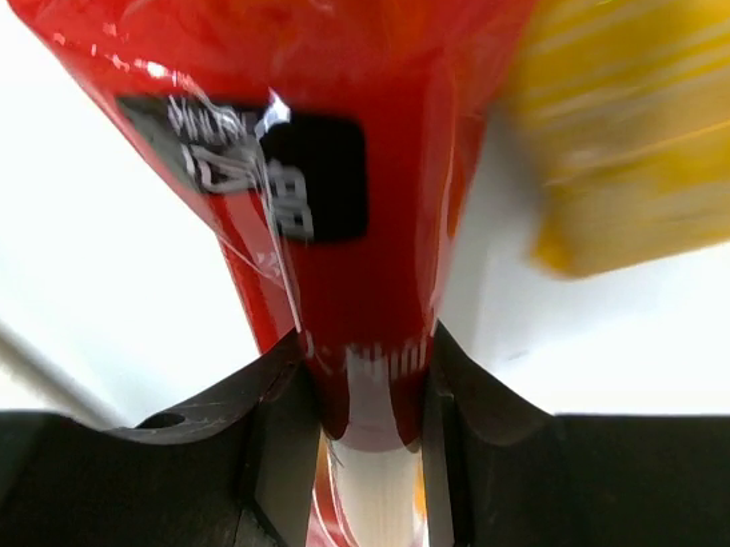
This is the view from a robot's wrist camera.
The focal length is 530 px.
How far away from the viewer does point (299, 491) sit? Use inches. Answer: I'd estimate 4.1 in.
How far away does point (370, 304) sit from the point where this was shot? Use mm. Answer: It's 91 mm away.
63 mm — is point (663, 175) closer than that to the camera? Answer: No.
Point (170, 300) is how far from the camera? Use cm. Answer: Roughly 17.9 cm from the viewpoint.
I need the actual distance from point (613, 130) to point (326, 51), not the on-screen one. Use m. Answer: 0.081 m
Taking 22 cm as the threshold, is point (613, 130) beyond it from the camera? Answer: No.
